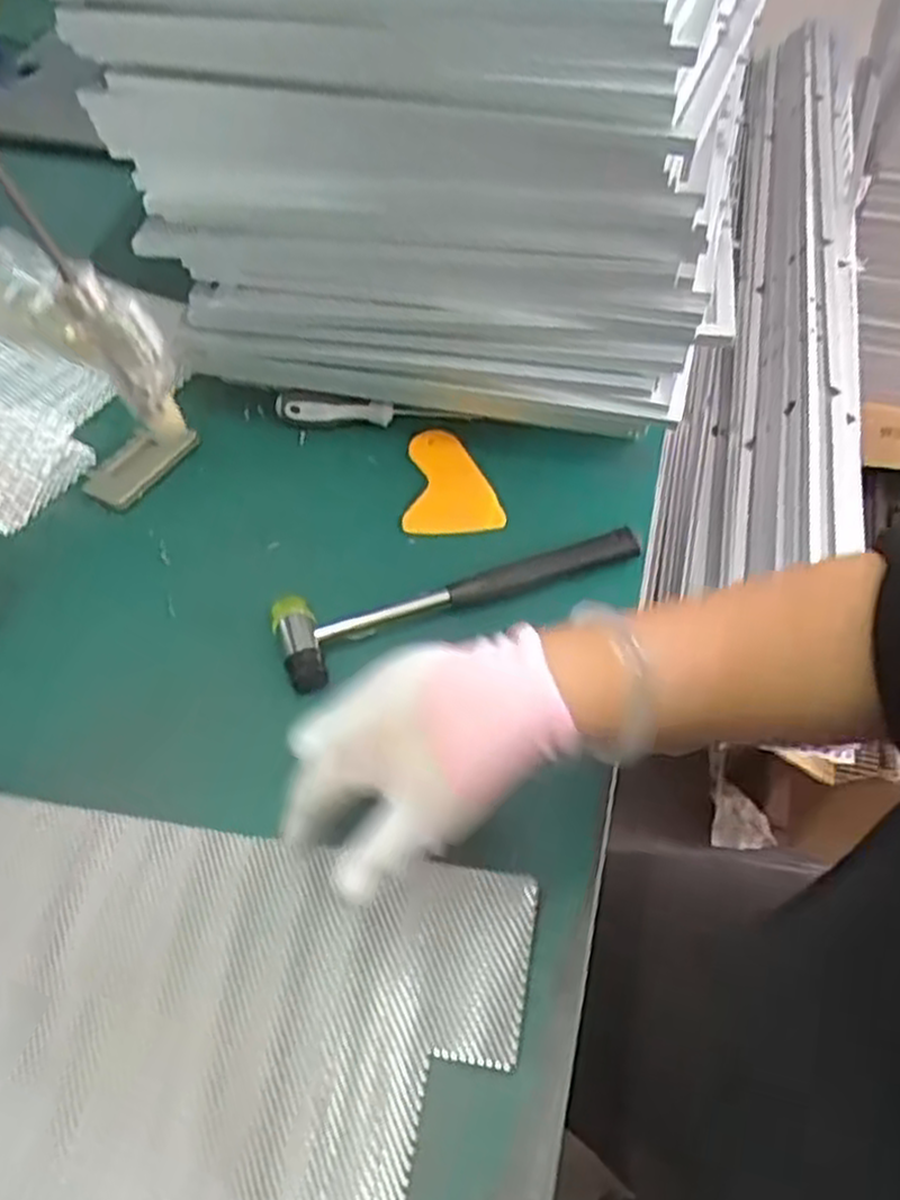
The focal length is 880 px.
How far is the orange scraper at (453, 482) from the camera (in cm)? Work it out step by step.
Edges: (445, 430), (445, 536)
Physical size ≈ 7.8 cm
Size in pixels = 536 - 430 = 106 px
Depth = focal length * physical size / size in pixels = 880 * 7.8 / 106 = 64.8 cm
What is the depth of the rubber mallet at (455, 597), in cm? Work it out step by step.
Edges: (272, 630), (640, 551)
Physical size ≈ 24.4 cm
Size in pixels = sqrt((640 - 272)^2 + (630 - 551)^2) = 376 px
Depth = focal length * physical size / size in pixels = 880 * 24.4 / 376 = 57.1 cm
